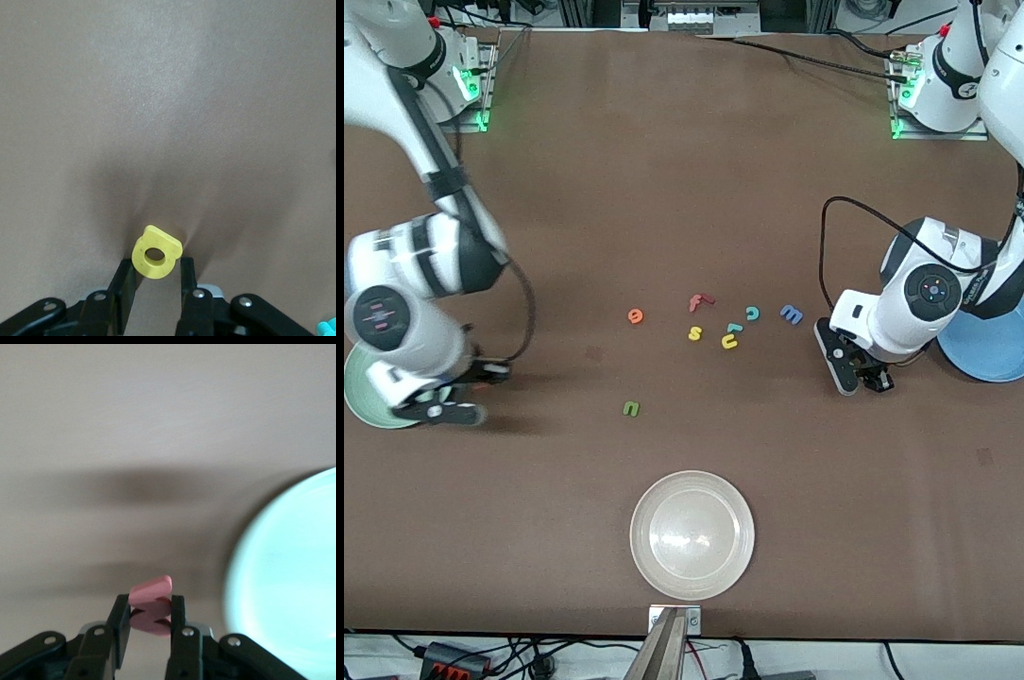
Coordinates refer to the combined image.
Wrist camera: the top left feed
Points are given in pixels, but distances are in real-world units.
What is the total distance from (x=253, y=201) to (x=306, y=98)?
6.4 cm

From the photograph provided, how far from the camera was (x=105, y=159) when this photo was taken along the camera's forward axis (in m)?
0.15

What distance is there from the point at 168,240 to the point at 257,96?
0.09 m

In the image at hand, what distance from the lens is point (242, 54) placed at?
0.15 m

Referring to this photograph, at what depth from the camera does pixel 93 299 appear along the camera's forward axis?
0.379 feet

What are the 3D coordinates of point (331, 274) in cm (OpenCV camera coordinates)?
(9.7, 6.4, 15.7)

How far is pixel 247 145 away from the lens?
151mm

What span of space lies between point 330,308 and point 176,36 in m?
0.18

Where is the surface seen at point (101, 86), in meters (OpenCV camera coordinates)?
(-0.036, -0.044, 0.147)

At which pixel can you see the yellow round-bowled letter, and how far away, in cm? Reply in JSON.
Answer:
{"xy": [156, 253], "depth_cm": 15.4}

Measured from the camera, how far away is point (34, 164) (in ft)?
0.49

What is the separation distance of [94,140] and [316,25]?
0.447 feet

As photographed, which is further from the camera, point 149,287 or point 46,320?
point 149,287

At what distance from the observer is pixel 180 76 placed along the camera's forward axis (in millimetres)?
147

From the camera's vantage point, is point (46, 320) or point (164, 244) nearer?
point (46, 320)

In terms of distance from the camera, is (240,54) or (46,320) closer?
(46,320)

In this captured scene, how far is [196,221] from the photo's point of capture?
6.05 inches

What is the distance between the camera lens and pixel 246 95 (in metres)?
0.15
